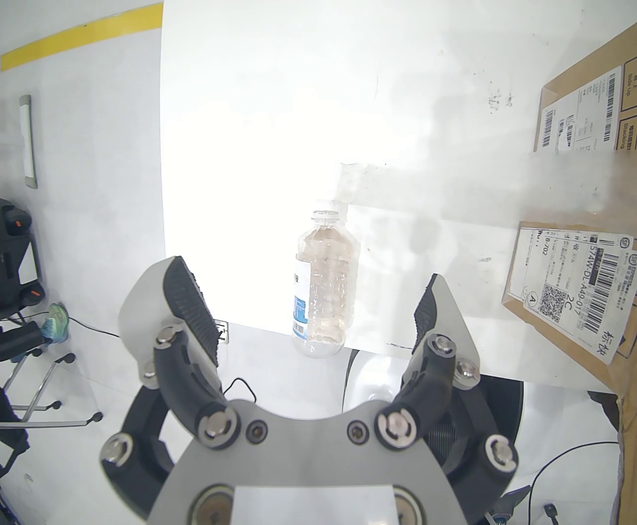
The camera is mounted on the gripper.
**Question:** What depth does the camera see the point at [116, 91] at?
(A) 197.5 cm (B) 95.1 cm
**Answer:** (B) 95.1 cm

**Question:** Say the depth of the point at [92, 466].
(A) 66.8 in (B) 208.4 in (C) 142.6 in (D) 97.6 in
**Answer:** (A) 66.8 in

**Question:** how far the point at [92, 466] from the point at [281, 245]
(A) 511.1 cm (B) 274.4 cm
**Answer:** (B) 274.4 cm

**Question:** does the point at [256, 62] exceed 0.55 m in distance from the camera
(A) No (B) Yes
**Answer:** (A) No

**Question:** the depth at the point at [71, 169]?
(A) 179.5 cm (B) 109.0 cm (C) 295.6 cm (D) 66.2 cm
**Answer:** (B) 109.0 cm

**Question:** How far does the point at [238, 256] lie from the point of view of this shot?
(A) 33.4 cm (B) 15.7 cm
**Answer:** (A) 33.4 cm

